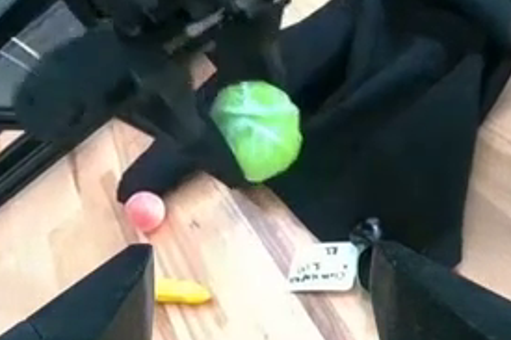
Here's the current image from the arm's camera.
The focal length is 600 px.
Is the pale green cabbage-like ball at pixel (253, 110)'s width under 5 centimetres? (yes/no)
yes
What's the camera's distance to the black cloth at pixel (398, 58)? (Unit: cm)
approximately 45 centimetres
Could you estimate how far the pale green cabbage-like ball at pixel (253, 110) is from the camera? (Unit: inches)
approximately 12 inches
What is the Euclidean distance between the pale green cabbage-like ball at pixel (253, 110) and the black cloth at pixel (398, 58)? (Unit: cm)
approximately 20 centimetres
